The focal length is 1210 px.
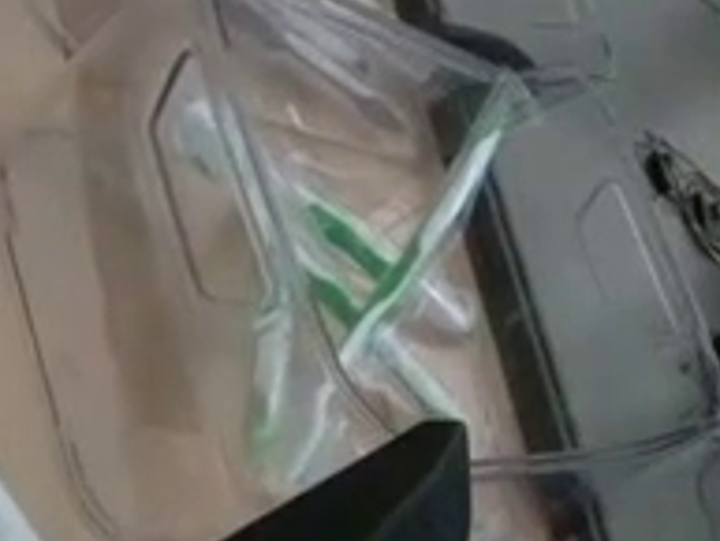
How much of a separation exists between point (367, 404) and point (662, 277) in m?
0.142

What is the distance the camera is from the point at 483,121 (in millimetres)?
497

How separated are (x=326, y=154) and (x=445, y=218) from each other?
92 millimetres

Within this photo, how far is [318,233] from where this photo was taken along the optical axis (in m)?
0.476

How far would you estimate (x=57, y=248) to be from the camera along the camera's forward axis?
1.338 ft

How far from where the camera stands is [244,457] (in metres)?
0.424

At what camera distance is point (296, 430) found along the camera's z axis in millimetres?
409

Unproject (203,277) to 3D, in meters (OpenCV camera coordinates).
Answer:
(-0.052, 0.003, 0.452)

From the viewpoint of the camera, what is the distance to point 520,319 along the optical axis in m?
0.589

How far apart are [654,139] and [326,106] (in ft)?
10.236

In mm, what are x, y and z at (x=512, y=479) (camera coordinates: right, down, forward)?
(68, 92, 534)

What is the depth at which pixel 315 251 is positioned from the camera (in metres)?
0.466

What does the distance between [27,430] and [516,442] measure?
24.9 centimetres

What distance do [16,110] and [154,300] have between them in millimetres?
74

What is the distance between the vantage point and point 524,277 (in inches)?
23.52

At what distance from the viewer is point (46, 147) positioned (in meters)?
0.426

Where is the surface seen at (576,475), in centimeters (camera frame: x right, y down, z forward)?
(10.0, 9.5, 55.5)

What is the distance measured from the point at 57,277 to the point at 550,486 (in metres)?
0.251
